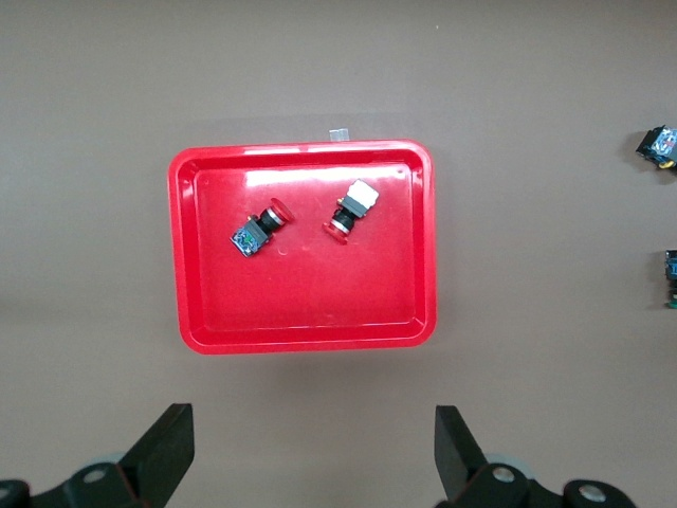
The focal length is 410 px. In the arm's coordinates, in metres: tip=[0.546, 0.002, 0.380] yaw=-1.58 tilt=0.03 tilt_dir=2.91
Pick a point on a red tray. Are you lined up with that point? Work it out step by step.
Red tray: pixel (311, 293)
Going straight down, the gripper lands at: (336, 270)
Gap right in the image ≈ -0.035 m
Gap up in the image ≈ -0.030 m
Image right, in the arm's axes = (cos(yaw), sin(yaw)) = (cos(-1.58), sin(-1.58)) = (-0.009, -1.000)
Image up, in the arm's axes = (-sin(yaw), cos(yaw)) = (1.000, -0.009)
Move = gap right * image right + gap up * image up = -0.035 * (-0.009, -1.000) + (-0.030) * (1.000, -0.009) = (-0.030, 0.035) m
New position = tip + move = (0.546, 0.002) + (-0.030, 0.035) = (0.516, 0.037) m
Length of the move = sqrt((-0.030)^2 + 0.035^2) = 0.046 m
Lined up (within 0.02 m)? 0.046 >= 0.02, so no
